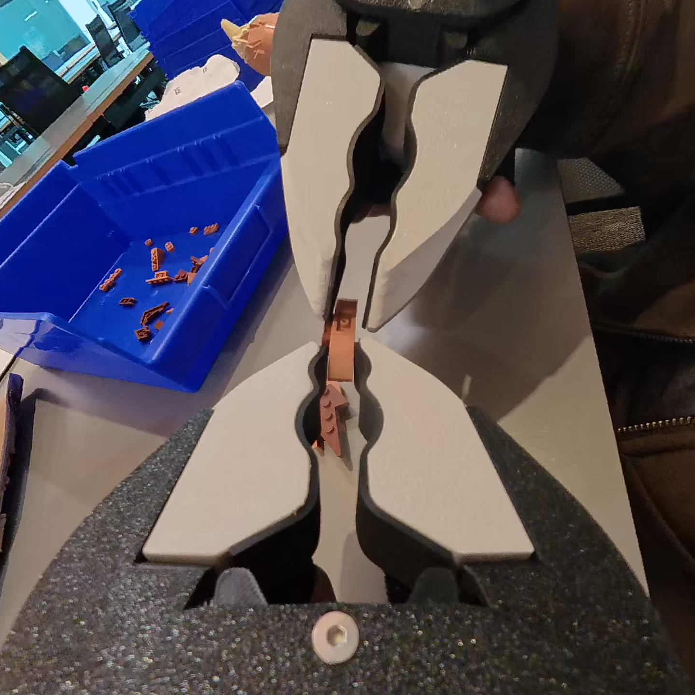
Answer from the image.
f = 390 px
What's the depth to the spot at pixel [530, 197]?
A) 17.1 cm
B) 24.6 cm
B) 24.6 cm
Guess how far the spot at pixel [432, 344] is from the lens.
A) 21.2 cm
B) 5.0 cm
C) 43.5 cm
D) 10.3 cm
A) 21.2 cm
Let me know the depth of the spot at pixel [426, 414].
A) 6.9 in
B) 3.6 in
B) 3.6 in
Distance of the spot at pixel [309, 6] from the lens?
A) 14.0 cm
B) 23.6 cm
A) 14.0 cm
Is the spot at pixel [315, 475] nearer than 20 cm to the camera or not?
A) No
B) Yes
B) Yes
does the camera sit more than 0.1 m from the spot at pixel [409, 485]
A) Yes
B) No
B) No
